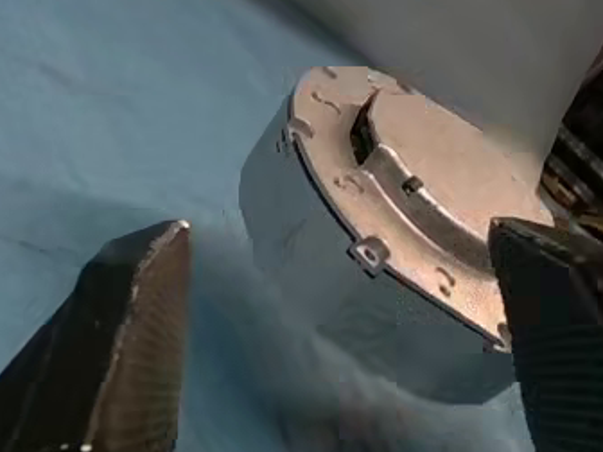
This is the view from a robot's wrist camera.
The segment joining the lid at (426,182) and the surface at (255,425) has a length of 7.7 centimeters.
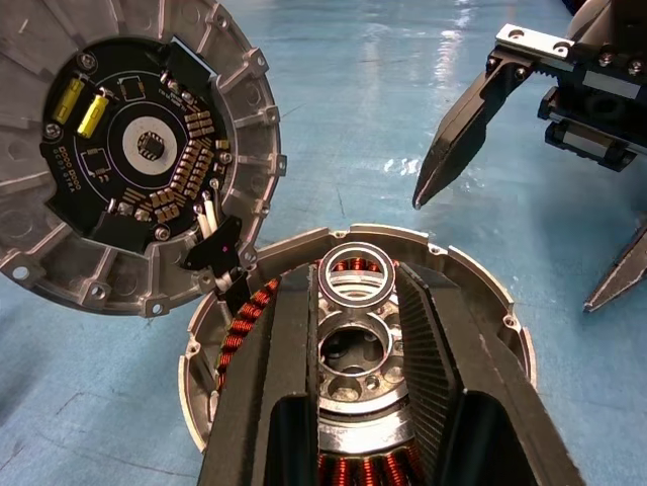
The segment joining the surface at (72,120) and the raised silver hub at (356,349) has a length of 9.7 centimeters.
